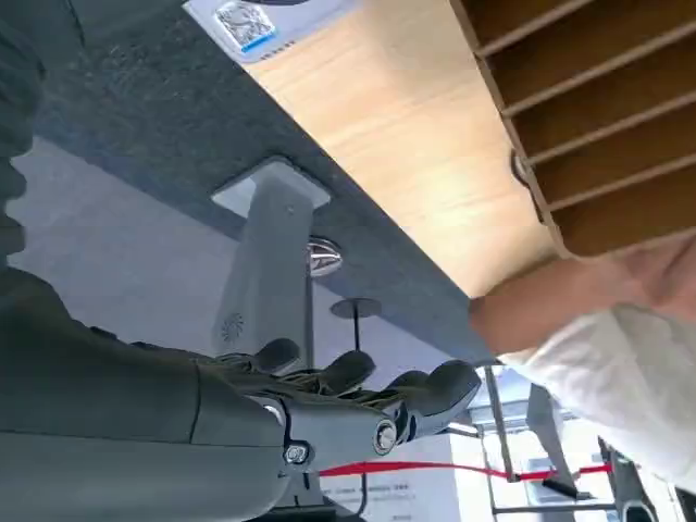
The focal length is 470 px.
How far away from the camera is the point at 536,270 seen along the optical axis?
571 millimetres

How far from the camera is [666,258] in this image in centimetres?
37.1

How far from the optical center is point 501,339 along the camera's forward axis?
1.965 ft

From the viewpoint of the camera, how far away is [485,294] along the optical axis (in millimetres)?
625

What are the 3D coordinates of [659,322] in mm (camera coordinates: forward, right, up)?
(600, 395, -78)

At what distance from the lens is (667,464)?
1.875ft

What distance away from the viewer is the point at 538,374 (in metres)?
0.63

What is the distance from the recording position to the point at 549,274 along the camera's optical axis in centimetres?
55.1

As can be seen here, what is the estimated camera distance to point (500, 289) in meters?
0.60

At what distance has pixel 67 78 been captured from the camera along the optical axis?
1.15m
